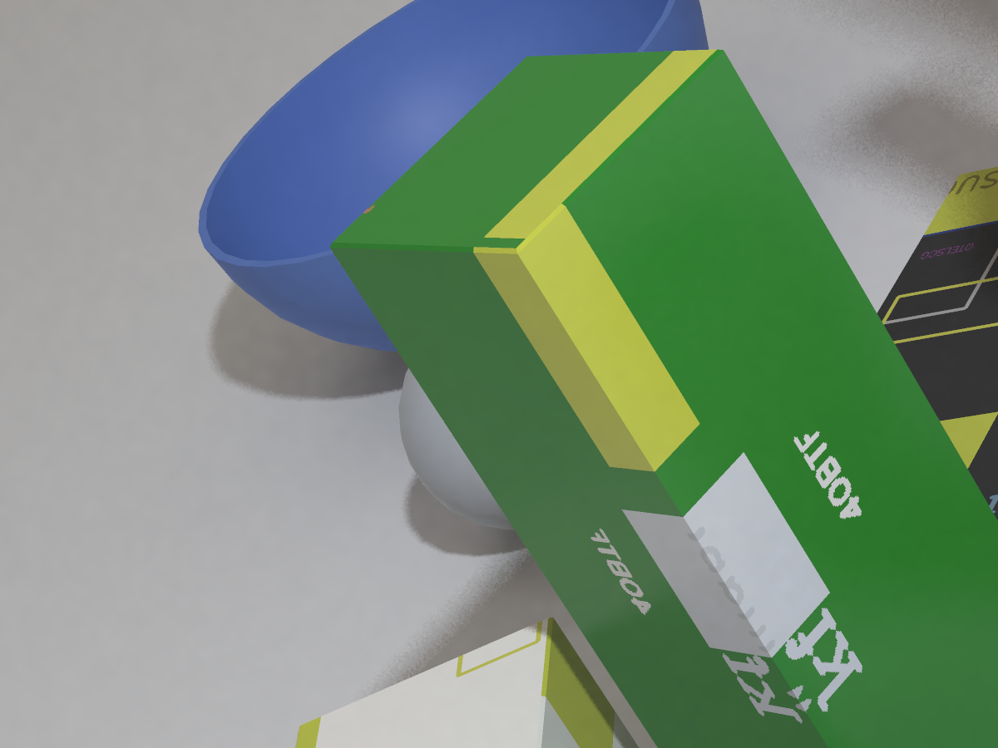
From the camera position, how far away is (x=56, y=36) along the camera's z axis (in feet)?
5.566

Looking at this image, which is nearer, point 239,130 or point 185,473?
point 185,473

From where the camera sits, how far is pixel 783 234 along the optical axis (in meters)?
0.771

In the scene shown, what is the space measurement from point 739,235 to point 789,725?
10.9 centimetres

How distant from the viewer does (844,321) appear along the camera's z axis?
783 mm

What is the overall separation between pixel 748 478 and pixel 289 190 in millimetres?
495

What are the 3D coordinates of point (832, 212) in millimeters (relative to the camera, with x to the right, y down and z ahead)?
(103, -50, 1130)

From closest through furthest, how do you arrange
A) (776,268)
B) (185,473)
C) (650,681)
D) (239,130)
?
(776,268) → (650,681) → (185,473) → (239,130)

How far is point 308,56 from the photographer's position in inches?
58.83

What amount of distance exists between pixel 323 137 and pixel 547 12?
0.288ft

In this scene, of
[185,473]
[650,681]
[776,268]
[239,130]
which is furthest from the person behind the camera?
[239,130]

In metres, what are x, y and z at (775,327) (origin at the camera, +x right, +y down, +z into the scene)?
(0.058, -0.010, 0.771)

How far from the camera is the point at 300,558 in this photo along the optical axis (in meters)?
1.127

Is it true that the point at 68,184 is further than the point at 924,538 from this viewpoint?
Yes

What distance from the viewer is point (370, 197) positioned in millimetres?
1253

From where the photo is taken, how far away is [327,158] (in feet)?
4.110

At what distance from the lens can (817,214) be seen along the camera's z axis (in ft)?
2.548

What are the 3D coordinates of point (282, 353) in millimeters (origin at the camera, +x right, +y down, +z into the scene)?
(-75, -7, 1262)

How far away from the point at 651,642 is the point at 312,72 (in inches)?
19.06

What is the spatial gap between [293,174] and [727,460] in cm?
50.1

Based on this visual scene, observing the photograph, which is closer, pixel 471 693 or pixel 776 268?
pixel 776 268

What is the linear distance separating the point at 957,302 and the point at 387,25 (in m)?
0.317

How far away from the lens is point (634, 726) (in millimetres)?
947
